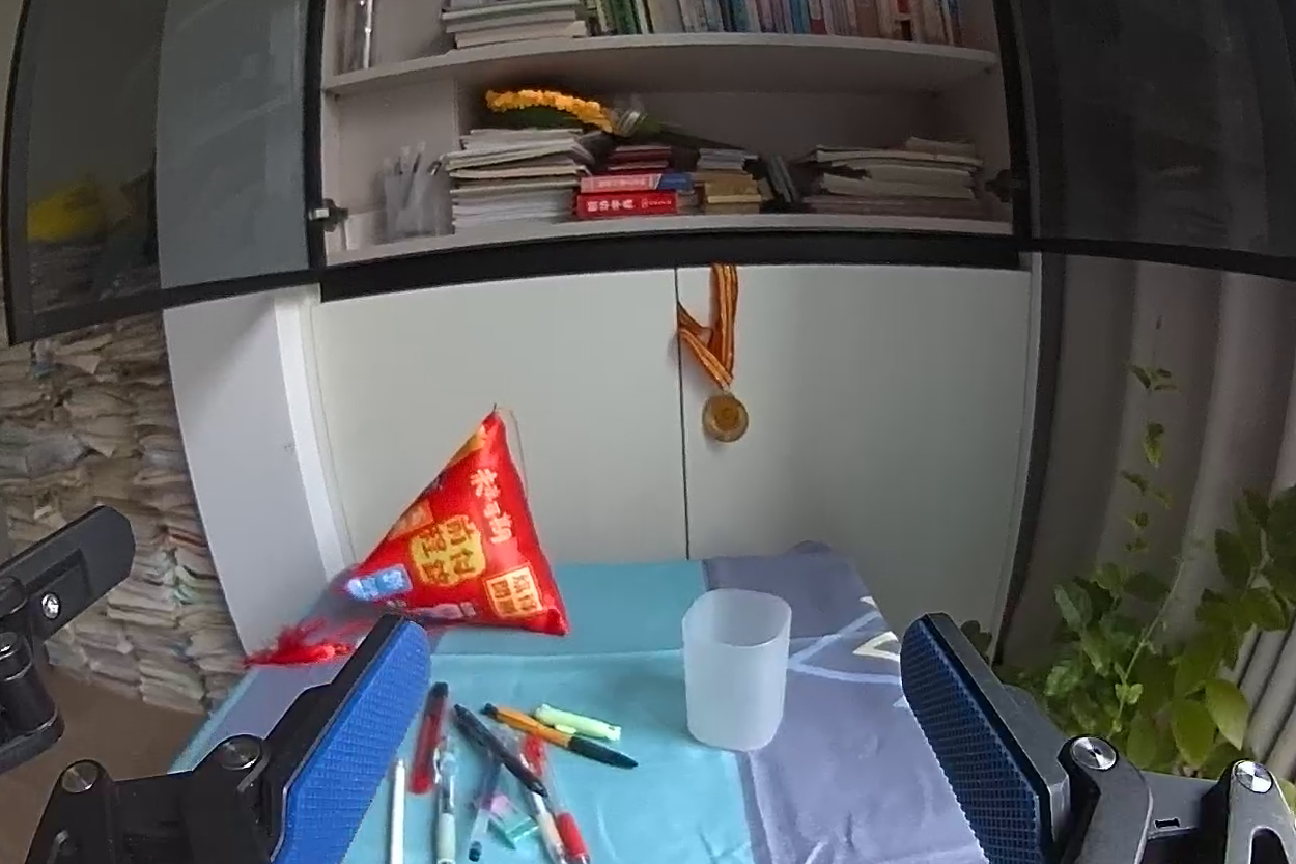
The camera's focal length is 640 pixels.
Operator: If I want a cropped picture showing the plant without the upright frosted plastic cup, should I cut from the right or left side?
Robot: left
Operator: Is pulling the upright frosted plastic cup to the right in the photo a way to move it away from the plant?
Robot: no
